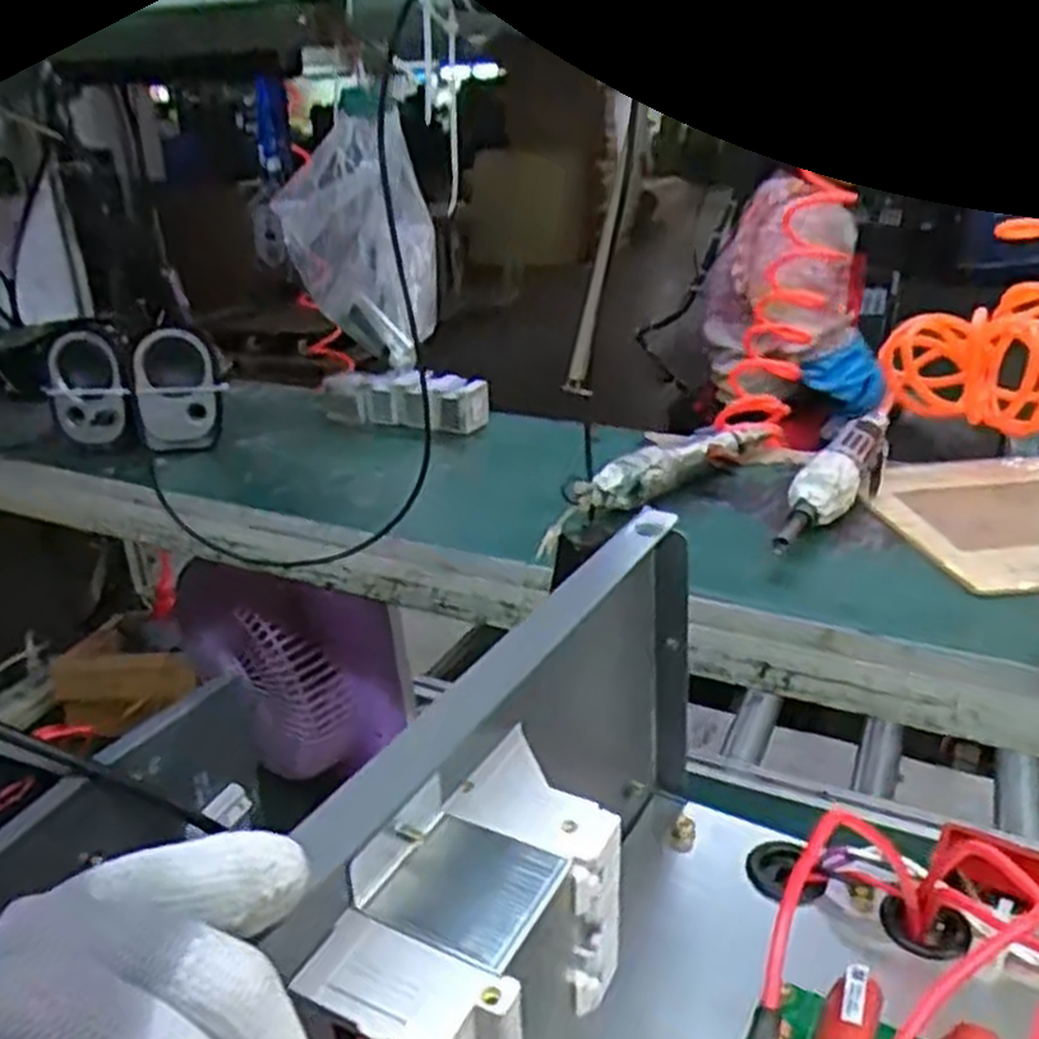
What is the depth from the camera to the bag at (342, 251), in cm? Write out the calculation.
Edge pixels: (336, 115), (412, 362)
Physical size parallel to the image plane ~ 26.7 cm
Apparent size = sqrt((412 - 336)**2 + (362 - 115)**2) = 258 px
Focal length ~ 920 px
Depth = focal length * physical size / apparent size = 920 * 26.7 / 258 = 95.2 cm
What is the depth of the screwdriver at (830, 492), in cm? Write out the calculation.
Edge pixels: (888, 425), (772, 546)
Physical size parallel to the image plane ~ 13.2 cm
Apparent size = sqrt((888 - 772)**2 + (546 - 425)**2) = 168 px
Depth = focal length * physical size / apparent size = 920 * 13.2 / 168 = 72.3 cm
